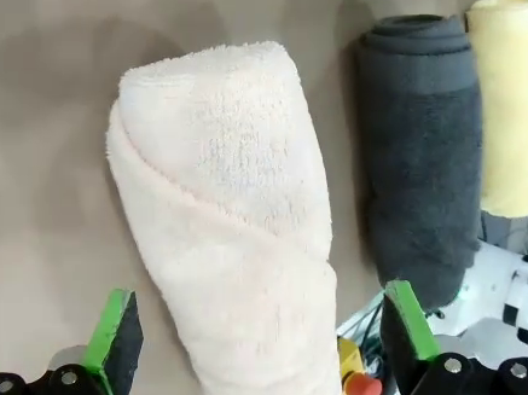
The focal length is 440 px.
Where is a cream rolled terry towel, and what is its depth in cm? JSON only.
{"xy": [232, 253], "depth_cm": 15.6}
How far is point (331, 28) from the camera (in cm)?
25.3
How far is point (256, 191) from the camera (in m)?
0.151
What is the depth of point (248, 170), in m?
0.148
